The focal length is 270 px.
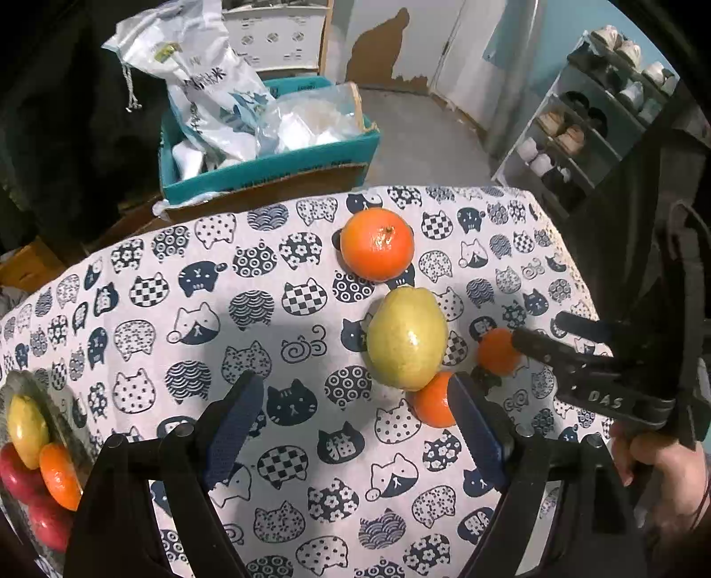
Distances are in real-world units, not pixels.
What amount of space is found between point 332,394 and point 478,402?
15.1 centimetres

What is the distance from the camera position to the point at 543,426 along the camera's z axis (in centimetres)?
22.9

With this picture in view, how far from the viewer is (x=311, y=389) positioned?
21.6 centimetres

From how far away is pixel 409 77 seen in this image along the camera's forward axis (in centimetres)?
122.4

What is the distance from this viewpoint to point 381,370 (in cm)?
20.2

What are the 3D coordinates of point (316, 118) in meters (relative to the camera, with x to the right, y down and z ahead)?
(-0.061, -0.296, 0.371)

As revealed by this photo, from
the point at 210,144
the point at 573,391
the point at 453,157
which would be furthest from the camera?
the point at 453,157

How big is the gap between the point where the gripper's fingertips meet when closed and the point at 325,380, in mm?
100

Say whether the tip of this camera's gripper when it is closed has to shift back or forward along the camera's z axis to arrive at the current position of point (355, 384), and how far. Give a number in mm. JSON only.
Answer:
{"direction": "forward", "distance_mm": 95}

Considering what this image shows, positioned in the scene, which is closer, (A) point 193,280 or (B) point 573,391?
(B) point 573,391

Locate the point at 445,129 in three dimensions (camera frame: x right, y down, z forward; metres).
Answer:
(0.487, -0.905, 1.182)

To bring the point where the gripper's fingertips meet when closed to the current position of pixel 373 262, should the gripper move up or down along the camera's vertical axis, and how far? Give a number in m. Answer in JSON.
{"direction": "up", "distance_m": 0.066}

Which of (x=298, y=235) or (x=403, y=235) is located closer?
(x=403, y=235)

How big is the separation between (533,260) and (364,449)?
0.33 meters

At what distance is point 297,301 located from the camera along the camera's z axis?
24.2 centimetres

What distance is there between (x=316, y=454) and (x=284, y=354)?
88mm

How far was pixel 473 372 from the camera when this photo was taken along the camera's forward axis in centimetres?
25.2

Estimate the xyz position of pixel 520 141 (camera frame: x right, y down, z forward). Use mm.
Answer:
(676, -643, 812)

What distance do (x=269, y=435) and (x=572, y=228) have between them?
0.92m

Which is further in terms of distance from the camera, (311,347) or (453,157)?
(453,157)

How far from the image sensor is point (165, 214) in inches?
12.51

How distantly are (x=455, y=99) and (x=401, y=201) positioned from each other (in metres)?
1.59

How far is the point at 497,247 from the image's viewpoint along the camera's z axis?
0.32 meters

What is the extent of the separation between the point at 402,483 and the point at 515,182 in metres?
1.22

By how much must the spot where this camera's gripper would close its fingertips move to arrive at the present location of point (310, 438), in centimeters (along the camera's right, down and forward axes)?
(-3.4, 7.6, 6.7)

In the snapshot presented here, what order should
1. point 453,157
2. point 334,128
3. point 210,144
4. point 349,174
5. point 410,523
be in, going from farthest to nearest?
point 453,157
point 349,174
point 334,128
point 210,144
point 410,523

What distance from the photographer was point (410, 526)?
167 mm
